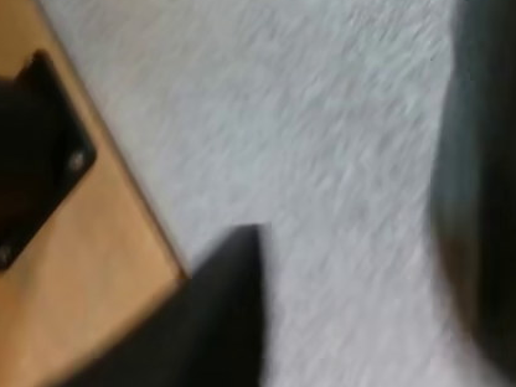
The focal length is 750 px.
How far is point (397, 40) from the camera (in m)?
0.271
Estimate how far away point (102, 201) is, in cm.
34.3
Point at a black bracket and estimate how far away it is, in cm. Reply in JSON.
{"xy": [10, 169], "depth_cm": 33.9}
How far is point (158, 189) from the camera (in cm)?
32.5
